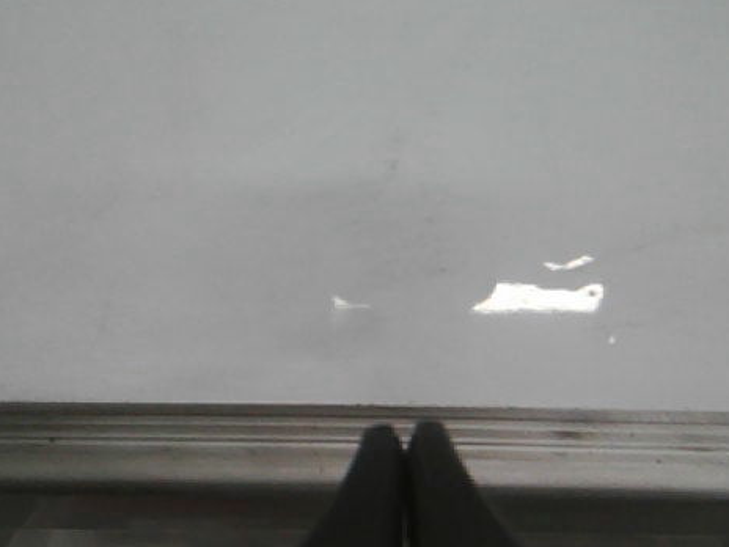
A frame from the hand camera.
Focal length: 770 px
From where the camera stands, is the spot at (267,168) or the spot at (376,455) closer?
The spot at (376,455).

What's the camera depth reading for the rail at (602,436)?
172 millimeters.

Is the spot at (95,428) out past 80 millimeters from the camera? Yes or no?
Yes.

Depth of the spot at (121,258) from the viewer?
183 millimeters.

